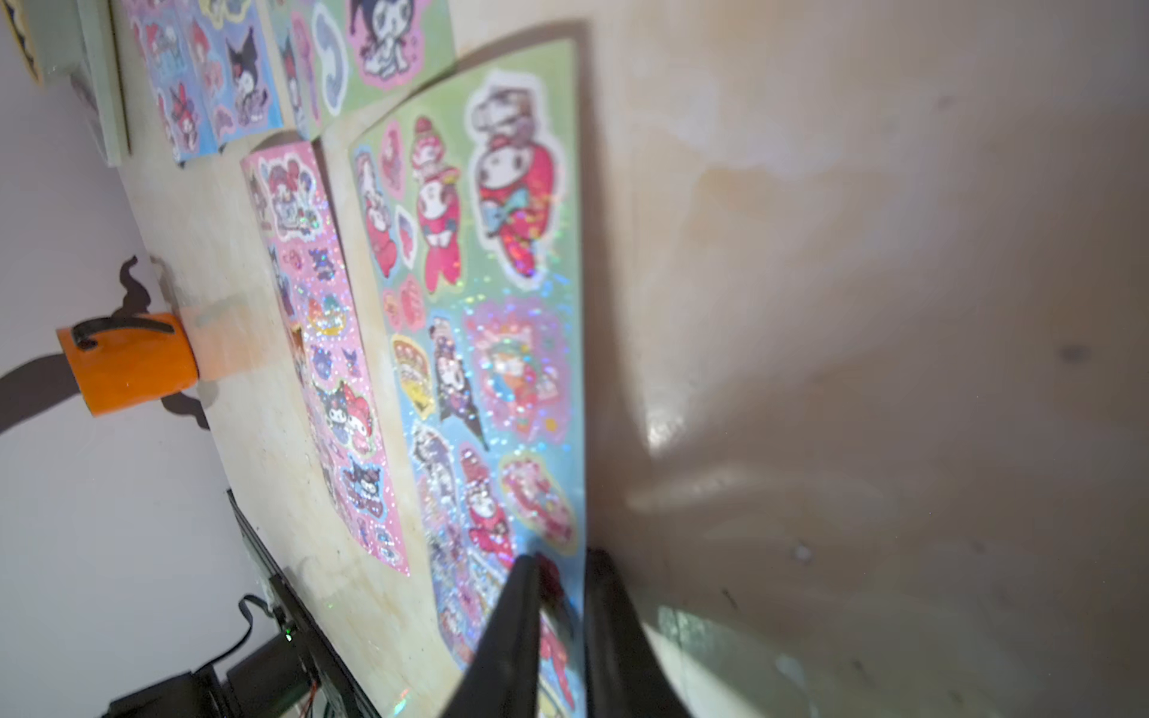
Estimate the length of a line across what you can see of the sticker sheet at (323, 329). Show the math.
Actual span: about 17.3 cm
Edge pixels: (275, 147), (385, 562)
Span in pixels = sqrt((385 - 275)^2 + (562 - 147)^2) = 429 px
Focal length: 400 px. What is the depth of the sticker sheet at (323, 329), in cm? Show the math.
Depth = focal length * actual span / span in pixels = 400 * 17.3 / 429 = 16.1 cm
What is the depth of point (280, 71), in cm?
12.7
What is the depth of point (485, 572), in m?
0.117
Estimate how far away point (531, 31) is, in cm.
6.7
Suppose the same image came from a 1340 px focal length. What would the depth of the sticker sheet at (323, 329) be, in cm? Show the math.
Depth = focal length * actual span / span in pixels = 1340 * 17.3 / 429 = 54.0 cm
